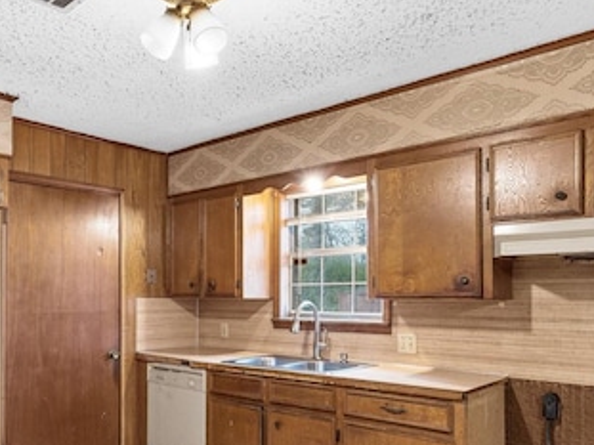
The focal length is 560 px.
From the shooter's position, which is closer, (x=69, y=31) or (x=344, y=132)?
(x=69, y=31)

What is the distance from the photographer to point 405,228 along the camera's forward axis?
319cm

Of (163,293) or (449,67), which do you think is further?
(163,293)

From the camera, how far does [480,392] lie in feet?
9.00

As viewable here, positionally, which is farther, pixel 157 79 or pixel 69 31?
pixel 157 79

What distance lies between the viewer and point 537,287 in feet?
9.87

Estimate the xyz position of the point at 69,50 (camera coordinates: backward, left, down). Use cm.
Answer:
(-264, 109, -81)

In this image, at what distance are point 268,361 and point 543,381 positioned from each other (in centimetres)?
155

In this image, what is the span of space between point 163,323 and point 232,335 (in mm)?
552

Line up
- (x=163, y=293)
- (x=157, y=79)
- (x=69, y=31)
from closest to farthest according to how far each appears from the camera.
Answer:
(x=69, y=31) < (x=157, y=79) < (x=163, y=293)

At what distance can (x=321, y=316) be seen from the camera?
3.89m

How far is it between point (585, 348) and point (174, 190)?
2961mm

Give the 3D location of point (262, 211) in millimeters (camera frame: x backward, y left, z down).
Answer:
(-4118, 272, -72)

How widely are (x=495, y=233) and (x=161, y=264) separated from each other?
2.52m

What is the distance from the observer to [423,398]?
2675 millimetres

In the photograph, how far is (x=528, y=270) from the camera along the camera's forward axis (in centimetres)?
305

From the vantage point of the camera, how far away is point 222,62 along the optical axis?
2.89 meters

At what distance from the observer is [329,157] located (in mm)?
3603

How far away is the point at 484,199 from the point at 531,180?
0.22m

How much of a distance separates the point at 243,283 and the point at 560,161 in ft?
6.70

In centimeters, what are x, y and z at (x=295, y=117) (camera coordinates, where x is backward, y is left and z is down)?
(-381, 4, -67)

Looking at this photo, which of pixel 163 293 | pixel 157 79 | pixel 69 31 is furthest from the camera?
pixel 163 293

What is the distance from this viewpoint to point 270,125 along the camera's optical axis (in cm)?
394
